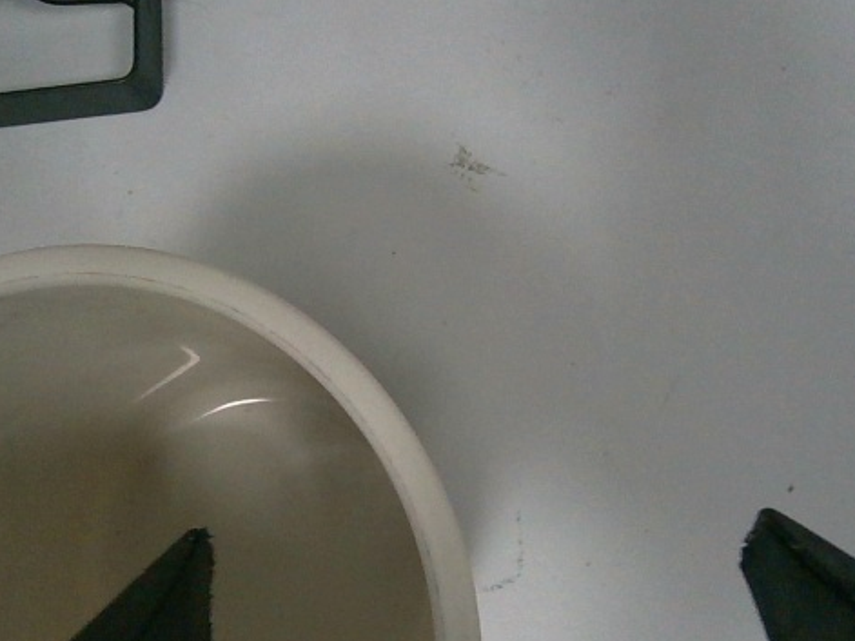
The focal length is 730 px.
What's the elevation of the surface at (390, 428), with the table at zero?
86 millimetres
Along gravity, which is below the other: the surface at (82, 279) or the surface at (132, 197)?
the surface at (132, 197)
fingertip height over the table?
65 millimetres
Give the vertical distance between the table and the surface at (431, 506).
84 millimetres
